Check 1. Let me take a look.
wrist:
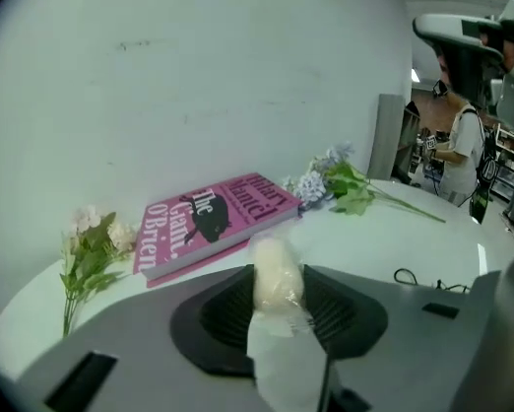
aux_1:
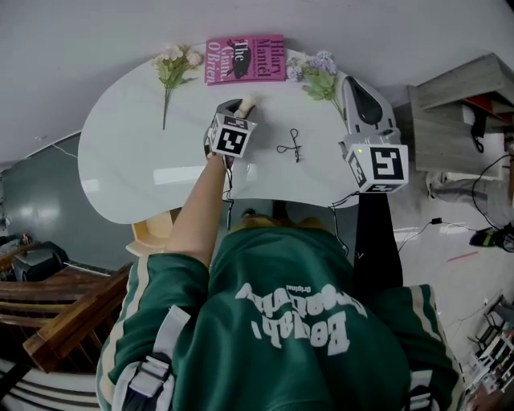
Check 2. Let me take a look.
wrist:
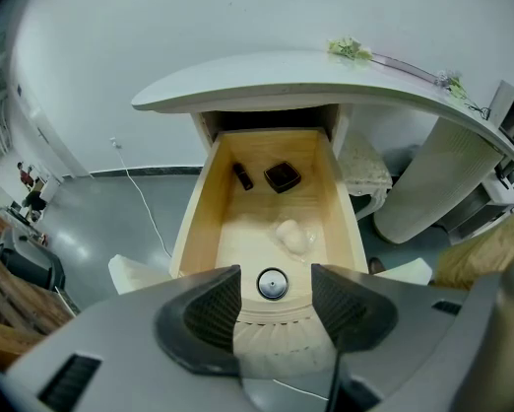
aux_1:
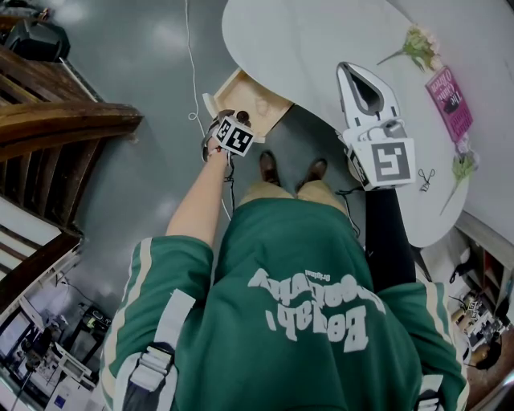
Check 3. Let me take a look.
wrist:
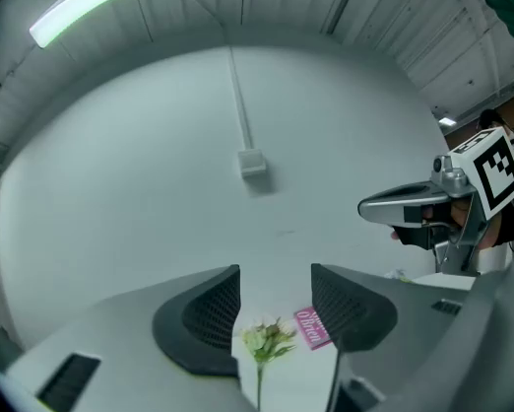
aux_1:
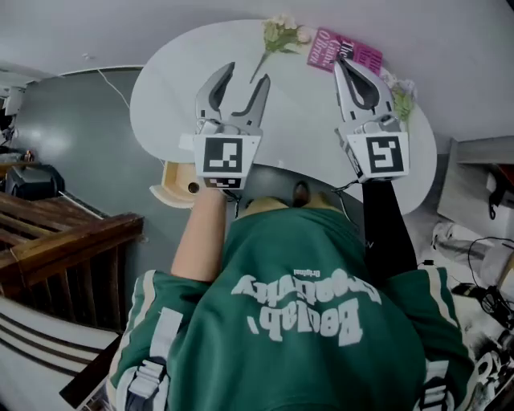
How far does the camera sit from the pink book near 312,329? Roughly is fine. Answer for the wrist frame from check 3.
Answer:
Maybe 13 inches.
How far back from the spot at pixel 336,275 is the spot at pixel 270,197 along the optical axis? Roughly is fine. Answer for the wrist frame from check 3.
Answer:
The spot at pixel 270,197 is 17 inches farther back.
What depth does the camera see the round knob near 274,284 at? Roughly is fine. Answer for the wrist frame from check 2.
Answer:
9 inches or so.
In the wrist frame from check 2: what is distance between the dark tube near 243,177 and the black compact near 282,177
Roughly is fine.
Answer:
3 inches or so.
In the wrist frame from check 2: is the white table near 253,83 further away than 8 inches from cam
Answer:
No.
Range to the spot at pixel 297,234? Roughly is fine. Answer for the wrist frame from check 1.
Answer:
Looks like 8 inches.
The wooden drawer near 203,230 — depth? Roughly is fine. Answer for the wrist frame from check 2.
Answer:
Roughly 9 inches from the viewpoint.
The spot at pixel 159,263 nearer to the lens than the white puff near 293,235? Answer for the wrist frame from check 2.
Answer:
No.
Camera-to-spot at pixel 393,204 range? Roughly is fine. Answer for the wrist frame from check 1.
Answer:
Around 9 inches.
